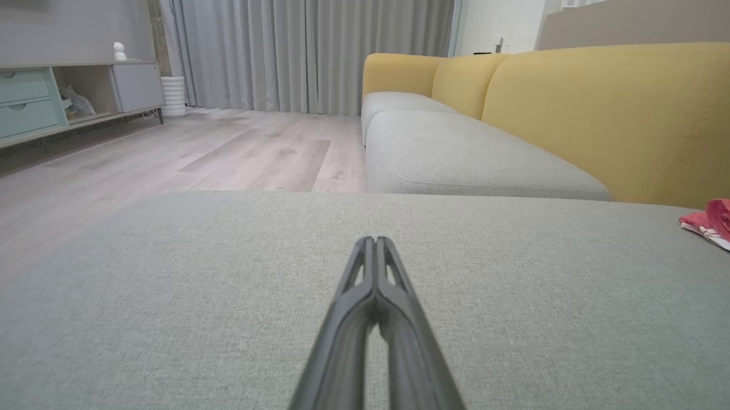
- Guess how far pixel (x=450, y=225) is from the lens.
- Measured from the camera, pixel (x=450, y=225) is 0.36 m away.
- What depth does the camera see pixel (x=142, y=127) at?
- The photo places pixel (x=142, y=127) at a depth of 2.46 m.
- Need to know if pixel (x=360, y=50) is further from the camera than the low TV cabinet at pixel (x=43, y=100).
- Yep.
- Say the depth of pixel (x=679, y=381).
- The camera sees pixel (x=679, y=381) at a depth of 0.19 m.
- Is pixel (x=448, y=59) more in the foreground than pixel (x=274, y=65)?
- Yep.
